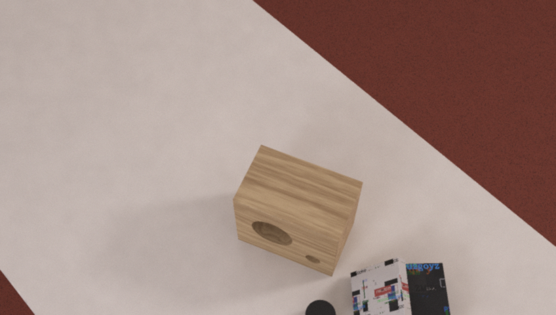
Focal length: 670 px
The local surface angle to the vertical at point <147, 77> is 90 degrees.
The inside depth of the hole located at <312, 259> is 6 mm.
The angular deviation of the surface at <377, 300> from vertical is 46 degrees.
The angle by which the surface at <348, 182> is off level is 0 degrees.
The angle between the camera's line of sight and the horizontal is 60 degrees.
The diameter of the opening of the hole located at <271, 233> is 53 mm.
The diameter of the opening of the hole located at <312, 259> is 19 mm.
